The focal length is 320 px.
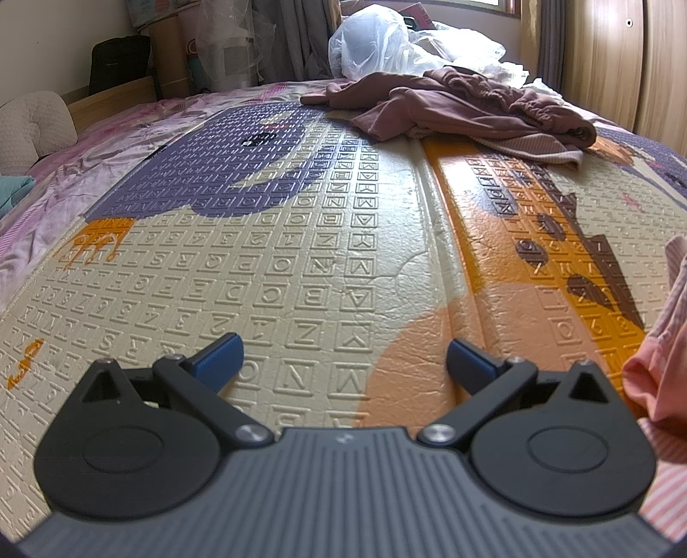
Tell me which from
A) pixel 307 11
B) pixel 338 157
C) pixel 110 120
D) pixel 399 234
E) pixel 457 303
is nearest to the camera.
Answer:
pixel 457 303

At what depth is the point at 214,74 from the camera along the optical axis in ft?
3.918

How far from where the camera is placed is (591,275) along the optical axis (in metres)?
0.174

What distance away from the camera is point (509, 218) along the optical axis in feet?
0.757

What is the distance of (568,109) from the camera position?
1.124 ft

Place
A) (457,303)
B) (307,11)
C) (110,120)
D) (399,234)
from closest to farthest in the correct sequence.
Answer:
(457,303) → (399,234) → (110,120) → (307,11)

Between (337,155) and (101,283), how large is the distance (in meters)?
0.266

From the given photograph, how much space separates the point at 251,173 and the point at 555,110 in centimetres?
42.4

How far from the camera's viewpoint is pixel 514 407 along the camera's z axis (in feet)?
0.248

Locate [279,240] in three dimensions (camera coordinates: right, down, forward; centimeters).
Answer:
(-4.6, -1.7, 21.9)

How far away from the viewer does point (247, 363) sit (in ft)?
0.469

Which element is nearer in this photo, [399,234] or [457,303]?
[457,303]

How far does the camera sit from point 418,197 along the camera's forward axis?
262 millimetres

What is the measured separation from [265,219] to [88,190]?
38.6 cm

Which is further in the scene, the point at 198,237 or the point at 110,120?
the point at 110,120

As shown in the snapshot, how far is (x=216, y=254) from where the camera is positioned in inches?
8.27

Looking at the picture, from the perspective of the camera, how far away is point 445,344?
0.148 metres

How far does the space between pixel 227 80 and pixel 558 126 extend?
137.0 cm

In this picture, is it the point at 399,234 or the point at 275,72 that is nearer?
the point at 399,234

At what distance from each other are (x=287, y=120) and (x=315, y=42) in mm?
1143

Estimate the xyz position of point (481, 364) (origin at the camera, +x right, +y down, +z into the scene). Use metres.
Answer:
(0.050, 0.037, 0.105)

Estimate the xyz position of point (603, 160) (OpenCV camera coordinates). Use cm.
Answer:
(39.2, -15.7, 34.5)

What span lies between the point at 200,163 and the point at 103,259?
18.2cm
